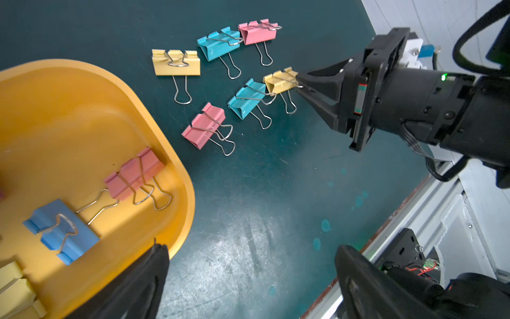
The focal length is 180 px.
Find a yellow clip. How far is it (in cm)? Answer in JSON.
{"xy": [172, 63], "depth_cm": 19.5}
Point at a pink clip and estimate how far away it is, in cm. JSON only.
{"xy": [257, 32], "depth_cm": 24.3}
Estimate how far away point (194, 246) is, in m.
0.203
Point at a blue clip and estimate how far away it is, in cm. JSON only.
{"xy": [68, 235], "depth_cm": 15.7}
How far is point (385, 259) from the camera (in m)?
0.285
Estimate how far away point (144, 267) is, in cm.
7.8
